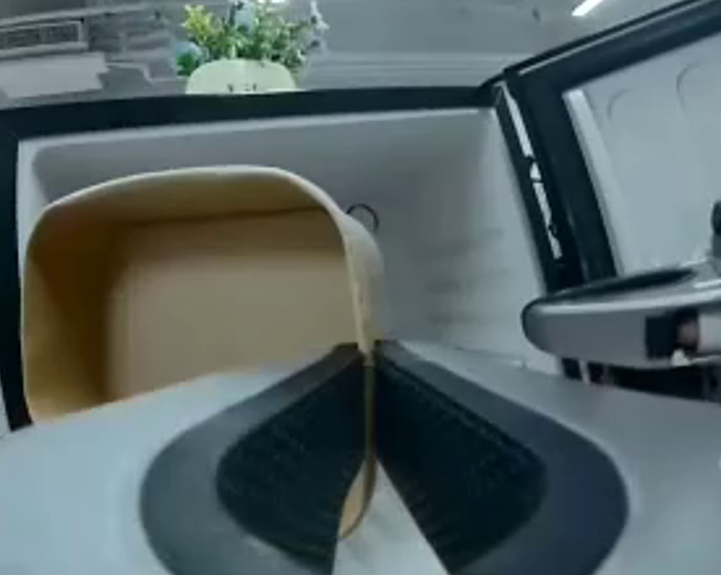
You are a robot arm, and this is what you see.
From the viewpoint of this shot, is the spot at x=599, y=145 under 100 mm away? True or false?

false

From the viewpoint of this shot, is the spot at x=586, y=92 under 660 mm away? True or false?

true

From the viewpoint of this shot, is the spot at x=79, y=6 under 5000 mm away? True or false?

true

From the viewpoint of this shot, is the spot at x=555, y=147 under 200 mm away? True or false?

false

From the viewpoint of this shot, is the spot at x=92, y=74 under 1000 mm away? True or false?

false

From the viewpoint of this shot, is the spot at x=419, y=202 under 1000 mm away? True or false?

true

